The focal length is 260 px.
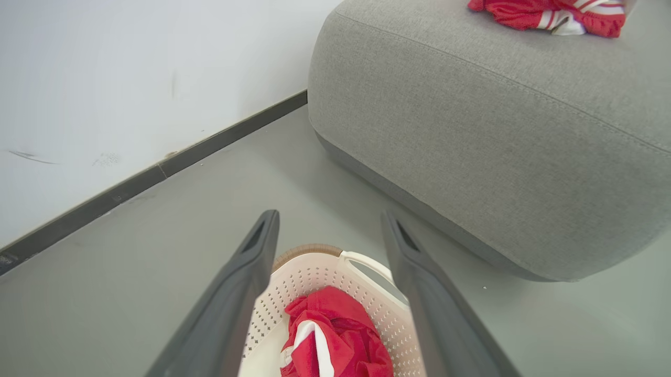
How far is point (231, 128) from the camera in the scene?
69.7 cm

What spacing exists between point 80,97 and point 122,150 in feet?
0.424

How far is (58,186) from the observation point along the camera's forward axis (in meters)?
0.479

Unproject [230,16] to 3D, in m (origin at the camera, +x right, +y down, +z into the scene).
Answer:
(-0.226, -0.398, 0.532)

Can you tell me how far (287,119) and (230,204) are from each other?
0.351m

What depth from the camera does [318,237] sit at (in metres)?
0.556

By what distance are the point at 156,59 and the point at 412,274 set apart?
0.627m

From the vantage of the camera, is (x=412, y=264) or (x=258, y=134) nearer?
(x=412, y=264)

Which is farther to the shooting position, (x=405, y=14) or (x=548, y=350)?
(x=548, y=350)

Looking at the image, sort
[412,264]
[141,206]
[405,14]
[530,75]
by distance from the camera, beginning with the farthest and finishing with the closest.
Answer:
1. [141,206]
2. [405,14]
3. [530,75]
4. [412,264]

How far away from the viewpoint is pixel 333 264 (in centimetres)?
36.5

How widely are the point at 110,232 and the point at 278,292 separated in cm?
44.5

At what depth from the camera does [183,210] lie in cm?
58.5

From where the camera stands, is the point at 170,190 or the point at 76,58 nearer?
the point at 76,58

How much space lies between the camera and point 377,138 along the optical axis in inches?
17.88

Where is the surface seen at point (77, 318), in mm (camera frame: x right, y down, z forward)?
(-470, 215, 436)

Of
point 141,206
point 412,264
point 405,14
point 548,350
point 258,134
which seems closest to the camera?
point 412,264

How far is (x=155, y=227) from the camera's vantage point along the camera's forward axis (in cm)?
55.6

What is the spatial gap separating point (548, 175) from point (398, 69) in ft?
0.799

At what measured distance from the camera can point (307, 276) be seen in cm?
39.8

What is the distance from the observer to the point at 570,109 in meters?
0.274

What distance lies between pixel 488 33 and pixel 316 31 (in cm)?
52.9

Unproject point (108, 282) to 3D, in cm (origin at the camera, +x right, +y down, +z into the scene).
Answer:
(-44.3, 16.1, 47.8)
